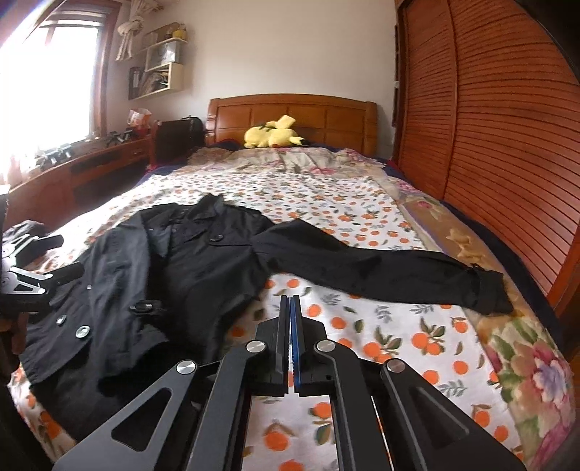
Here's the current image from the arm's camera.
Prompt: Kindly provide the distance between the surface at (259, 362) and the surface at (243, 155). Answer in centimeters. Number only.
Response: 161.6

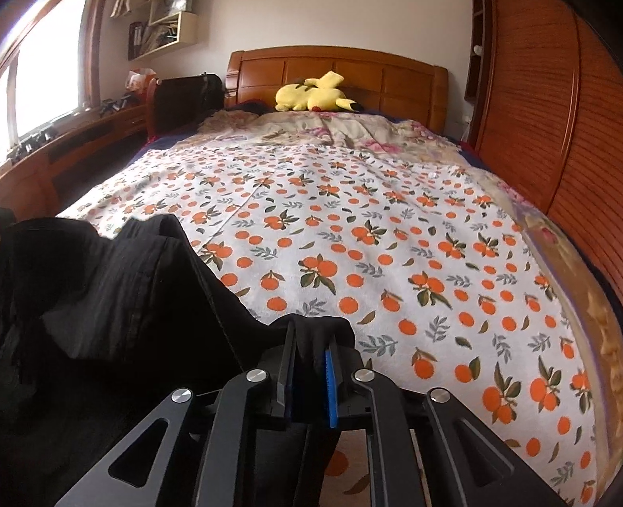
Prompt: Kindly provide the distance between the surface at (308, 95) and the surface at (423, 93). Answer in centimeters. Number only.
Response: 75.1

